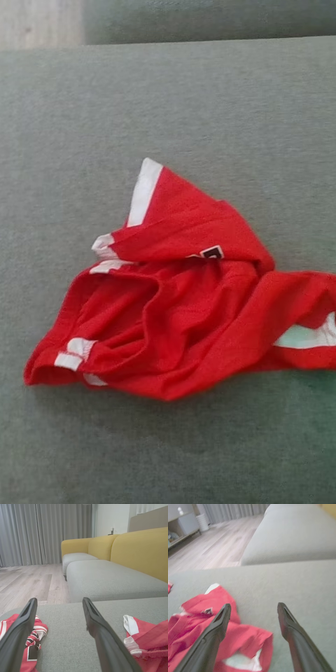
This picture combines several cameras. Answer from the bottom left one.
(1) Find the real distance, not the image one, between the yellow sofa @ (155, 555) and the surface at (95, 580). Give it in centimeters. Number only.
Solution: 51.9
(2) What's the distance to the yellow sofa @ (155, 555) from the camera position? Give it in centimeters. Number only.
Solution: 96.1
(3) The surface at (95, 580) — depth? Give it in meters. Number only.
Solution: 0.777
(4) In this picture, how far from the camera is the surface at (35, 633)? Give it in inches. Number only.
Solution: 9.4
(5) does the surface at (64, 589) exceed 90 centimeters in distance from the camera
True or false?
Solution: true
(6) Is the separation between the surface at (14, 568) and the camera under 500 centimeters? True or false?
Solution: true
